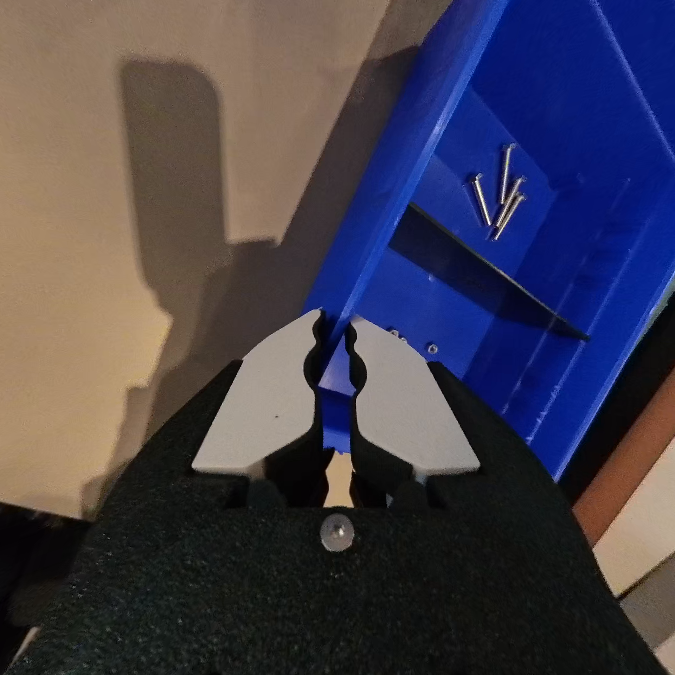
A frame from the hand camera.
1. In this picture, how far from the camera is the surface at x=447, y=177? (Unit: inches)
In this image, the depth of the surface at x=447, y=177 is roughly 8.6 inches.
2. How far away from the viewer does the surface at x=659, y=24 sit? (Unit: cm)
In this image, the depth of the surface at x=659, y=24 is roughly 14.4 centimetres.
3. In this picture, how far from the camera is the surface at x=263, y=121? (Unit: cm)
The z-distance from the camera to the surface at x=263, y=121 is 17.6 centimetres.
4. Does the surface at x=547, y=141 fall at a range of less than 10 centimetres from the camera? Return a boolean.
false
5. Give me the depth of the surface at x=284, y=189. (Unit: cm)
The distance from the camera to the surface at x=284, y=189 is 19.0 centimetres.
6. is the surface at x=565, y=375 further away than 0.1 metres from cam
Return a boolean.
true
